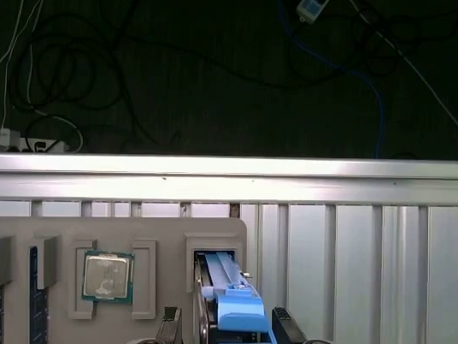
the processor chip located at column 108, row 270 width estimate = 3.5 cm
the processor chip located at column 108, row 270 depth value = 25.0 cm
